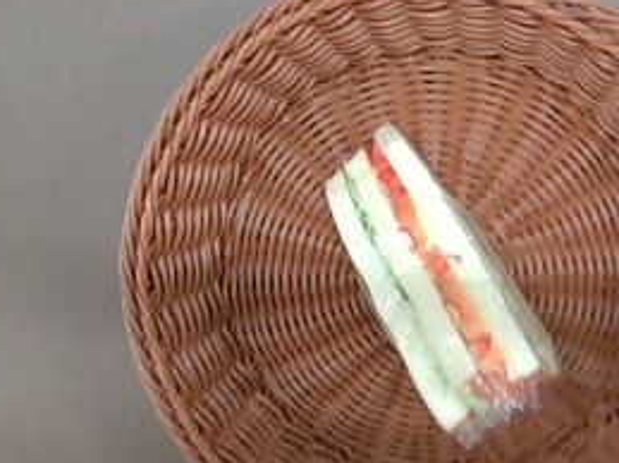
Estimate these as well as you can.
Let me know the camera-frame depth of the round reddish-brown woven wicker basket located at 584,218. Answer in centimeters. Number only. 44.9
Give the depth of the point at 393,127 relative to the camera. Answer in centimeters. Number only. 43.9
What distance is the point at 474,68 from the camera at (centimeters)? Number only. 45.3
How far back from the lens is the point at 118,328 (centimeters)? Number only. 51.2
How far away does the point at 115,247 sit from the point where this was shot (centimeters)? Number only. 50.7
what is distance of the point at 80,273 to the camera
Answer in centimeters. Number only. 51.2
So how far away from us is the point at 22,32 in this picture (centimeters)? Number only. 50.1
